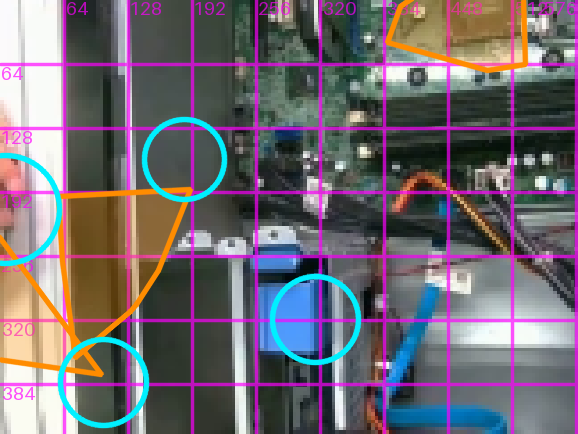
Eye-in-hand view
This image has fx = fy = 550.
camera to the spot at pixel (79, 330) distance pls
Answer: Estimated at 217 mm.
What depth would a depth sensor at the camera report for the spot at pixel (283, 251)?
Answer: Somewhere near 207 mm.
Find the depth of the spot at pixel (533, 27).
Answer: I'd say 311 mm.
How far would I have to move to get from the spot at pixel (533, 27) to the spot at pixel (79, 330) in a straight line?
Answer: Estimated: 286 mm.
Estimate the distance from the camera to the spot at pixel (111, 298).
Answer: The depth is 213 mm.
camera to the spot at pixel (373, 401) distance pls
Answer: The camera is 262 mm from the spot at pixel (373, 401).
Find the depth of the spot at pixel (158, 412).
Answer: 254 mm or so.
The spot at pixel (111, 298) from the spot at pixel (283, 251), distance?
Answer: Around 71 mm, point to point.
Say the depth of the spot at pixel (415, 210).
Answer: Roughly 315 mm.
